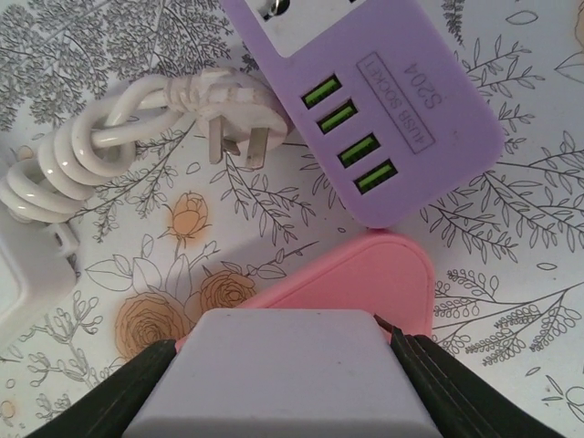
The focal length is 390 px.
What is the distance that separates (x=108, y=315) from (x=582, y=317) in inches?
7.37

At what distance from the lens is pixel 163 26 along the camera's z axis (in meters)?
0.168

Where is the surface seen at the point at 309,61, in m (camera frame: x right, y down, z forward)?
(0.005, -0.048, 0.121)

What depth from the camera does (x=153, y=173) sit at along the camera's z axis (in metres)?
0.170

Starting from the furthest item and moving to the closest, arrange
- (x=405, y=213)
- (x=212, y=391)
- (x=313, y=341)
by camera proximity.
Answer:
(x=405, y=213)
(x=313, y=341)
(x=212, y=391)

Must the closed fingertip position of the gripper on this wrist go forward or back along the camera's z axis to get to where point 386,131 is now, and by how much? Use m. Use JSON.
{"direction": "forward", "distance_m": 0.021}

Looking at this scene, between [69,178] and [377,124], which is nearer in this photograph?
[377,124]

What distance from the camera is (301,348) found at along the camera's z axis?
90mm

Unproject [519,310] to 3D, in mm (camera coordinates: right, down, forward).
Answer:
(78, 32, 135)

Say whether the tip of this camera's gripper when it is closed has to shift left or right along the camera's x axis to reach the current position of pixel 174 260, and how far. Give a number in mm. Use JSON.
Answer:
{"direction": "left", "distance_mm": 50}

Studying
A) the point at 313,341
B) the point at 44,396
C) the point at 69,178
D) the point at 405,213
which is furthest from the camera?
the point at 44,396

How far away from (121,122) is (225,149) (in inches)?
1.90

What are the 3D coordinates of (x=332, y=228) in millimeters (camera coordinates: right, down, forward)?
(15, 4, 151)

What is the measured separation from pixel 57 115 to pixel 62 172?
0.050 metres

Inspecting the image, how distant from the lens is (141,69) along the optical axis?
0.560 feet

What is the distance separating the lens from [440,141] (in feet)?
0.370

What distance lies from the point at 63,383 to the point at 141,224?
0.089 metres

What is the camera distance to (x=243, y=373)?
78 millimetres

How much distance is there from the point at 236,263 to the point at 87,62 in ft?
0.382

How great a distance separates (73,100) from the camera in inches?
7.08

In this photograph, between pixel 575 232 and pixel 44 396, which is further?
pixel 44 396

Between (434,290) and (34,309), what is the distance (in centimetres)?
16.4

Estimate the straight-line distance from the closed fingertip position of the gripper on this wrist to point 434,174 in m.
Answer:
0.065

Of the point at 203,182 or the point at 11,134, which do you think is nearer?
the point at 203,182

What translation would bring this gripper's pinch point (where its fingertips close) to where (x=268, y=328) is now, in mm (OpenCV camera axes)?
(-6, -7, 5)

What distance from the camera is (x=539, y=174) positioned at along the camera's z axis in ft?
0.437

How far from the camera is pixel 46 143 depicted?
146 millimetres
